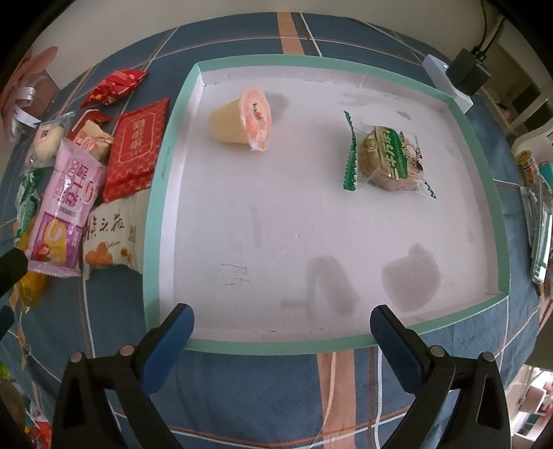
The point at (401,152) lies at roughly 11.9 centimetres from the camera.
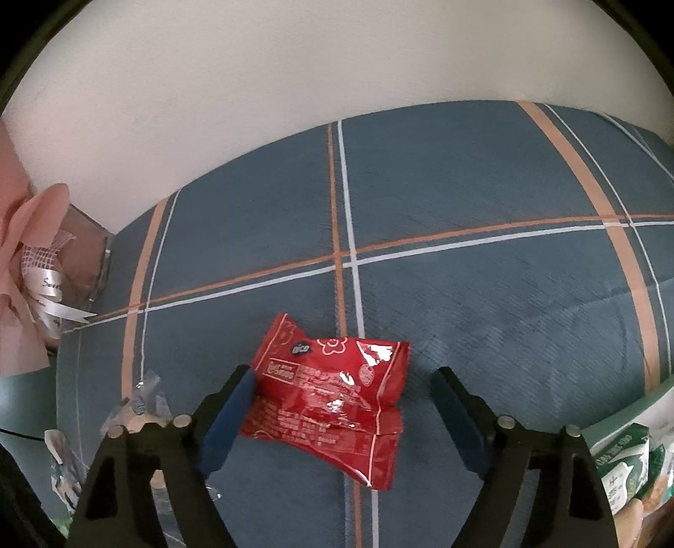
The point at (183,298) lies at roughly 17.8 centimetres from the camera.
